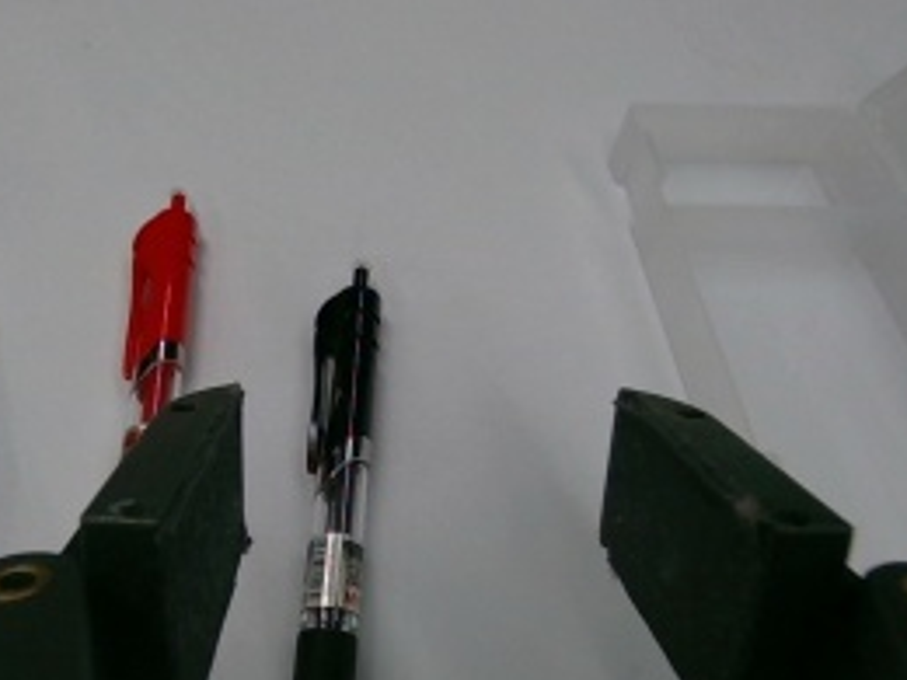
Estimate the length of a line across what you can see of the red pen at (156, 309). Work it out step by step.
True size ≈ 1.5 cm
Edges: (131, 307), (190, 312)
Size in pixels = √((190 - 131)² + (312 - 307)²) = 59 px
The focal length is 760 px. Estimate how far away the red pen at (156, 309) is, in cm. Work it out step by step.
Distance from the camera = focal length · true size / size in pixels = 760 · 1.5 / 59 = 19.3 cm
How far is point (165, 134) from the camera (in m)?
0.23
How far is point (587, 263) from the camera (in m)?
0.21
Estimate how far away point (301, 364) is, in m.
0.19
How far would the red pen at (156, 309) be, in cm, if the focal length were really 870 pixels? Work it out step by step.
Distance from the camera = focal length · true size / size in pixels = 870 · 1.5 / 59 = 22.1 cm
